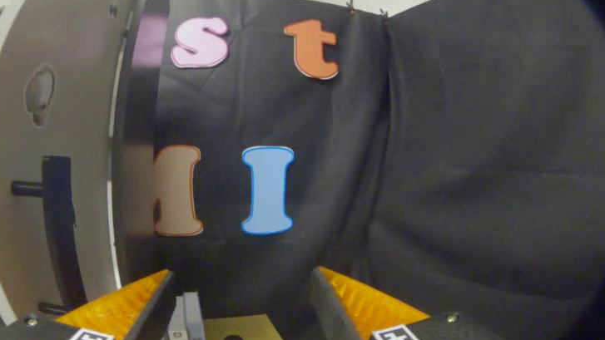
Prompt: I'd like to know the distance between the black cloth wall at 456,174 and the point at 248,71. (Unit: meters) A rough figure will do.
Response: approx. 0.74m

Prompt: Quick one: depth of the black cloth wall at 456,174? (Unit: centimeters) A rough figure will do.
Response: approx. 71cm

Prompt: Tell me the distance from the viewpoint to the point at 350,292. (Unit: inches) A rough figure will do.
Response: approx. 5in

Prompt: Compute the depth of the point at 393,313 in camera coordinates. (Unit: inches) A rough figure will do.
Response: approx. 4in

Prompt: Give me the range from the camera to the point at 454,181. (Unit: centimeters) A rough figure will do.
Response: approx. 71cm

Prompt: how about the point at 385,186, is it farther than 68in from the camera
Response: no

